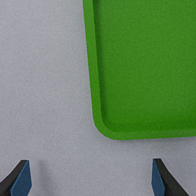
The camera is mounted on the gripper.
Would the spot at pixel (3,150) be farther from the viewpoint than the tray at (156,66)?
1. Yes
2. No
1. Yes
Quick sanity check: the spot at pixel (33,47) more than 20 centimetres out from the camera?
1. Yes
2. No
2. No
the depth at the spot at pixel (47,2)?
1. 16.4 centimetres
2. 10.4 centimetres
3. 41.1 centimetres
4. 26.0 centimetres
1. 16.4 centimetres
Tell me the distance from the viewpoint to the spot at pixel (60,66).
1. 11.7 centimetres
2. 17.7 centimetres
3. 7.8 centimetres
2. 17.7 centimetres
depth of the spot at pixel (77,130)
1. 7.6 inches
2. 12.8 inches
1. 7.6 inches
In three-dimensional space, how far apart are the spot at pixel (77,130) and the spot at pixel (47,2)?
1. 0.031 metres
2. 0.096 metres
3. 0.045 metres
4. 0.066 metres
2. 0.096 metres
